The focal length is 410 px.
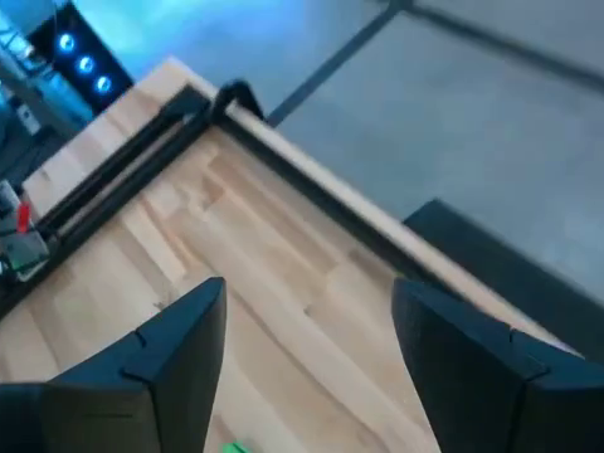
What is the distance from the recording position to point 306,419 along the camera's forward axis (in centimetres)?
39.8

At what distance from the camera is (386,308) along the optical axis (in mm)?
427

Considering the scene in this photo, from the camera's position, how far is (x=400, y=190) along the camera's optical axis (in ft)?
4.780

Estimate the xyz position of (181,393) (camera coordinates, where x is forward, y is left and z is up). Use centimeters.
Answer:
(6.6, 2.0, -2.7)

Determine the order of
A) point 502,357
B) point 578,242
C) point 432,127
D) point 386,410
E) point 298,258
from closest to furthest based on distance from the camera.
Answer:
point 502,357, point 386,410, point 298,258, point 578,242, point 432,127

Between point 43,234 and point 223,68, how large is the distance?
161.5cm

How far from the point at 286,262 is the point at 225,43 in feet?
6.161

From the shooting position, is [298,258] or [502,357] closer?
[502,357]

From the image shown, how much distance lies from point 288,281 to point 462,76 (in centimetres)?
146.5

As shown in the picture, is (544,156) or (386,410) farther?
(544,156)

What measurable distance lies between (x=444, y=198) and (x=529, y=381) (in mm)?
1417

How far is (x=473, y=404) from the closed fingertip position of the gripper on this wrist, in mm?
45

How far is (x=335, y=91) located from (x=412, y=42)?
1.286 ft

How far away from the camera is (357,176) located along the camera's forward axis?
1.526 meters

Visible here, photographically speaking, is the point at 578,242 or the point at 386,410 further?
the point at 578,242

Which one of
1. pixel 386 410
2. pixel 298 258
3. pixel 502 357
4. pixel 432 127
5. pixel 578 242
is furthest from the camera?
pixel 432 127

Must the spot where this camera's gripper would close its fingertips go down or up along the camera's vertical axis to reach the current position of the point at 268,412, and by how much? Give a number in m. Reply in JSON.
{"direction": "down", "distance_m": 0.167}

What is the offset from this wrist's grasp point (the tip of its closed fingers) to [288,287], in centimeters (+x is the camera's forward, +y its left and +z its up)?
(35.3, 2.0, -5.0)

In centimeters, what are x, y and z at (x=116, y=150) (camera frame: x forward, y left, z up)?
(60.4, 28.0, 11.5)

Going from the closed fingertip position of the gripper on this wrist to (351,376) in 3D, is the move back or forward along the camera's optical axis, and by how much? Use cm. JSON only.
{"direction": "forward", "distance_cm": 29.7}

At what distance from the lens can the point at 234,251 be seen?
0.500 metres

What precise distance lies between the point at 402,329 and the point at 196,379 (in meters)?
0.053

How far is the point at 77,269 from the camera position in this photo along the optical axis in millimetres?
544

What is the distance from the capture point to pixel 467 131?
4.922 feet

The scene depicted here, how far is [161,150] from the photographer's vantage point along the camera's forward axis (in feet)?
1.939

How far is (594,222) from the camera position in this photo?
4.115 ft

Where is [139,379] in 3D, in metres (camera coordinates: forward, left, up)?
(0.056, 0.023, -0.021)
